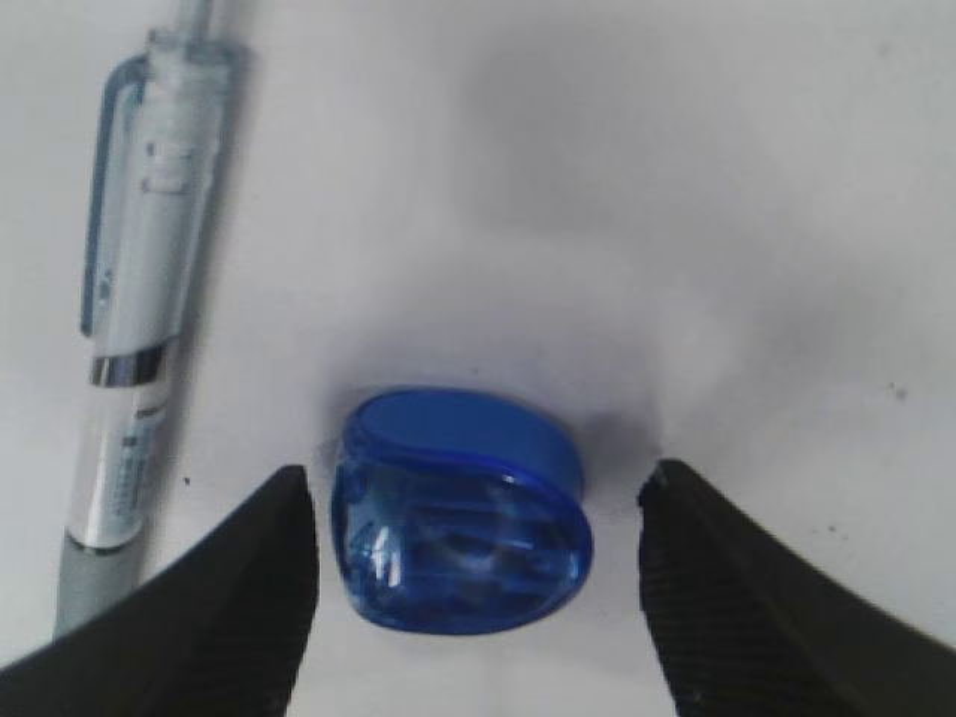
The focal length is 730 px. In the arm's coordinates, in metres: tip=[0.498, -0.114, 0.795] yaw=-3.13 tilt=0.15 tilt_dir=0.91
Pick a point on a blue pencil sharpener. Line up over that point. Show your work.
Blue pencil sharpener: pixel (456, 516)
Spot straight below the gripper: (474, 483)
Offset right in the picture ≈ -0.002 m
Offset up in the picture ≈ 0.005 m, ignoring height (the point only appears below the landing spot because of the viewpoint)
Picture right, in the arm's axes = (cos(yaw), sin(yaw)) = (cos(-3.13), sin(-3.13)) = (-1.000, -0.012)
Picture up, in the arm's axes = (-sin(yaw), cos(yaw)) = (0.012, -1.000)
Move = offset right × picture right + offset up × picture up = -0.002 × (-1.000, -0.012) + 0.005 × (0.012, -1.000) = (0.002, -0.005) m
Goal = tip + move = (0.498, -0.114) + (0.002, -0.005) = (0.500, -0.119) m
Length of the move = √(0.002² + (-0.005)²) = 0.005 m
Lined up already (within 0.02 m)? 0.005 < 0.02, so yes
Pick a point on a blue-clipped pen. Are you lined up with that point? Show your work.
Blue-clipped pen: pixel (142, 344)
Spot straight below the gripper: (474, 483)
Offset right in the picture ≈ -0.049 m
Offset up in the picture ≈ 0.027 m
Picture right, in the arm's axes = (cos(yaw), sin(yaw)) = (cos(-3.13), sin(-3.13)) = (-1.000, -0.012)
Picture up, in the arm's axes = (-sin(yaw), cos(yaw)) = (0.012, -1.000)
Move = offset right × picture right + offset up × picture up = -0.049 × (-1.000, -0.012) + 0.027 × (0.012, -1.000) = (0.049, -0.026) m
Goal = tip + move = (0.498, -0.114) + (0.049, -0.026) = (0.547, -0.140) m
Length of the move = √(0.049² + (-0.026)²) = 0.055 m
Lined up (within 0.02 m)? 0.055 ≥ 0.02, so no
